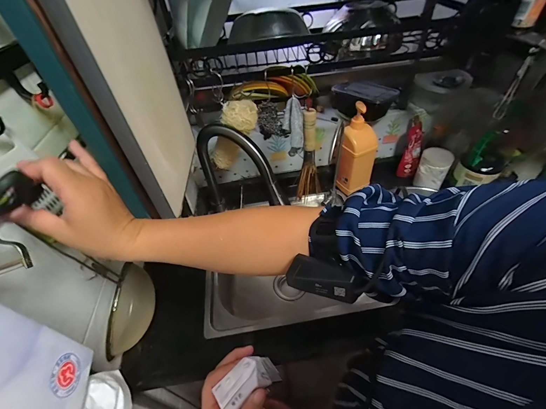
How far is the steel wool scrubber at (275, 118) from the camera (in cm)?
58.0
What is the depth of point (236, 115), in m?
0.549
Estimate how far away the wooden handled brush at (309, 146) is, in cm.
65.7
